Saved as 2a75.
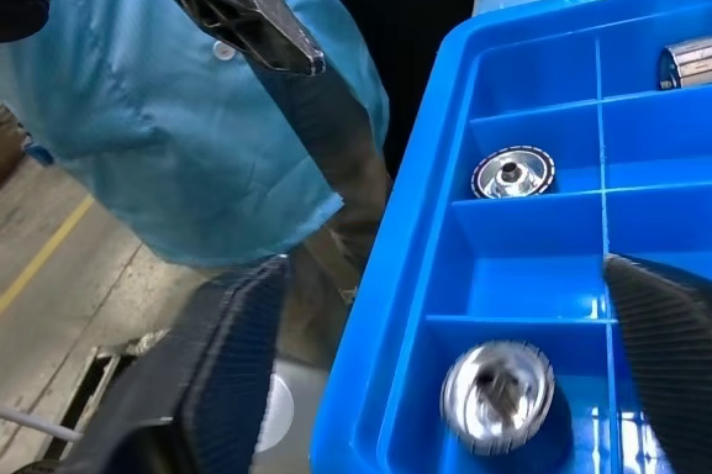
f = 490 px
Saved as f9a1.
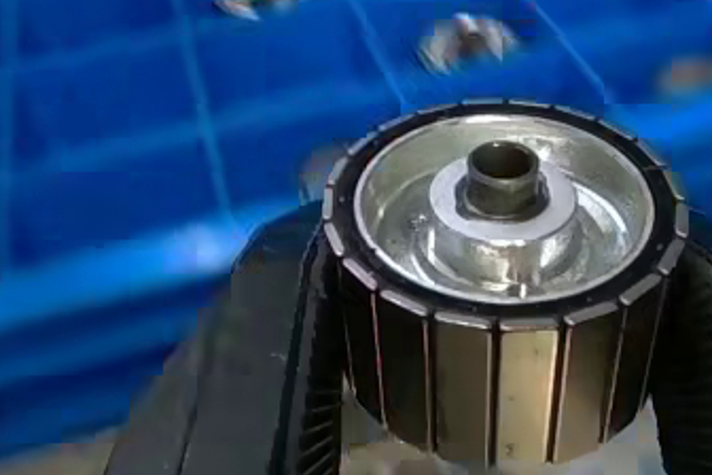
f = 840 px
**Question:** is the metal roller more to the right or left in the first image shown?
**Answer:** right

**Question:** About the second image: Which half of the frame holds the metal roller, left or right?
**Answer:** right

